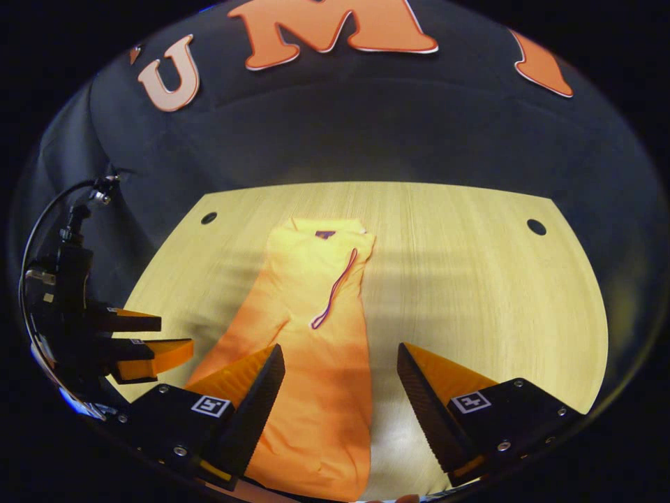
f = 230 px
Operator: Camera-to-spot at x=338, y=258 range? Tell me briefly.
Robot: Close to 385 mm.
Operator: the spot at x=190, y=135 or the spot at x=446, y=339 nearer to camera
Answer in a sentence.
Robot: The closer one is the spot at x=446, y=339.
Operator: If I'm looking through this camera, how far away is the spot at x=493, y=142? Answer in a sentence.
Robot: The spot at x=493, y=142 sits about 324 mm away.
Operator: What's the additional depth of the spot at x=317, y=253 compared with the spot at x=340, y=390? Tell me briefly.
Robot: 166 mm more distance.
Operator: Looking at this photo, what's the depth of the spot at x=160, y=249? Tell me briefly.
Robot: 531 mm or so.
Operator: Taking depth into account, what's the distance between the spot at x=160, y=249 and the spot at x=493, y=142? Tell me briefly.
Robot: About 921 mm.
